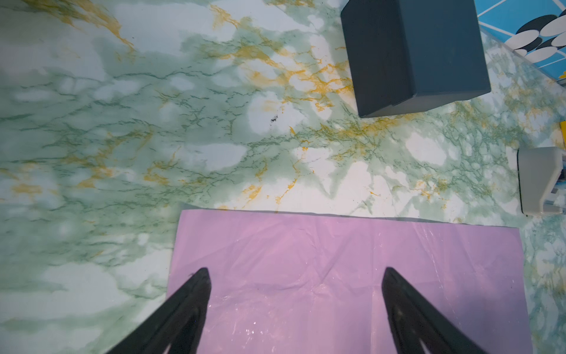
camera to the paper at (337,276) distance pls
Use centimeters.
21

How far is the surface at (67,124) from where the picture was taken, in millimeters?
143

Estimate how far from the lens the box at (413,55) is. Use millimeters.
181

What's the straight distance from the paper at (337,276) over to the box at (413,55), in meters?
0.22

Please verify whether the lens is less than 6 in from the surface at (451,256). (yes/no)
No

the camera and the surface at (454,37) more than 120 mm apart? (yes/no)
Yes

